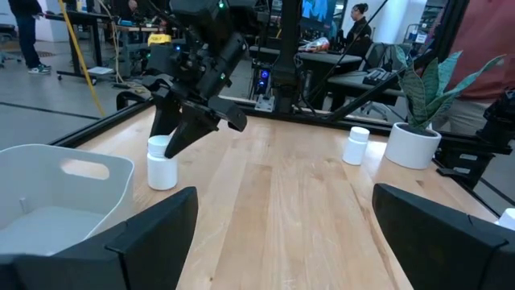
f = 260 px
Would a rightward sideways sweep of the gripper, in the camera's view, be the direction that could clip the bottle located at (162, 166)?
no

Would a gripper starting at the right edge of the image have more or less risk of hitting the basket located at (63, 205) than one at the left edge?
less

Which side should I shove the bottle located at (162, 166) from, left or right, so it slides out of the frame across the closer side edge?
right

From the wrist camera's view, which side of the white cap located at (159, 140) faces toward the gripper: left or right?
right

